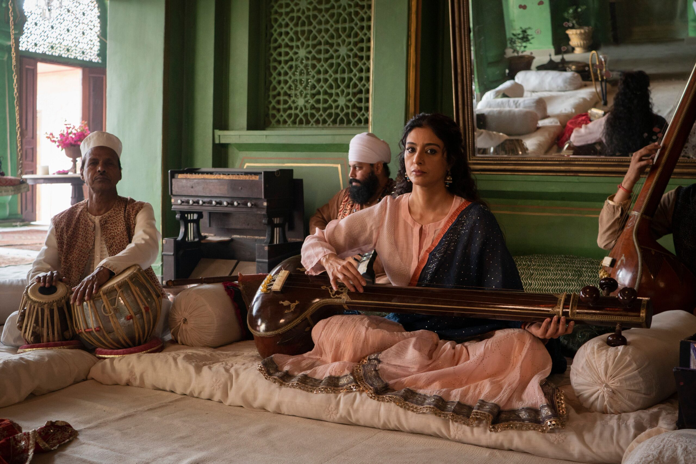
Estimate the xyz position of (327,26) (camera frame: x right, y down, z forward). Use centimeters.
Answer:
(-17, -167, 529)

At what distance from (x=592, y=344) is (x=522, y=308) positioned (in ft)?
1.03

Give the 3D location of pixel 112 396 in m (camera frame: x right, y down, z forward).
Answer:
(-1.00, 0.70, 2.76)

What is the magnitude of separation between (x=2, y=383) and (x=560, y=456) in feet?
7.06

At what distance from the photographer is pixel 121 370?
2.93 metres

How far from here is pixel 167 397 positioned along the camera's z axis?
2.75 m

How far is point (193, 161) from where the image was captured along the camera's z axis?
5.80m

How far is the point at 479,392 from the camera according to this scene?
2.37m

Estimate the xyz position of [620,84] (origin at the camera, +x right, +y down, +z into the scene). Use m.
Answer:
(1.72, -0.93, 4.09)

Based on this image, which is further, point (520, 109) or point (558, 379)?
point (520, 109)

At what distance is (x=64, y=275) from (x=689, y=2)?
387cm

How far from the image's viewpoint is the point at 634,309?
2.21 meters

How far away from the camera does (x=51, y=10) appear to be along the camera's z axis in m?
9.25

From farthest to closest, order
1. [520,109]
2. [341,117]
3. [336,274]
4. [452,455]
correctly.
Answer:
[341,117] → [520,109] → [336,274] → [452,455]

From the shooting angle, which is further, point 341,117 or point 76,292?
point 341,117

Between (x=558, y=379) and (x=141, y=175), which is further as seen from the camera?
(x=141, y=175)

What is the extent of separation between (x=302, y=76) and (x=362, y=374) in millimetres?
3507

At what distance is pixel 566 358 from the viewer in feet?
10.3

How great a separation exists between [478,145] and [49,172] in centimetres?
787

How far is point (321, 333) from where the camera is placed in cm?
275

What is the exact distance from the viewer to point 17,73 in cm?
557

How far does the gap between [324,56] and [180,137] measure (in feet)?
5.01

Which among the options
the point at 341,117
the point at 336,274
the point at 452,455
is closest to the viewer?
the point at 452,455
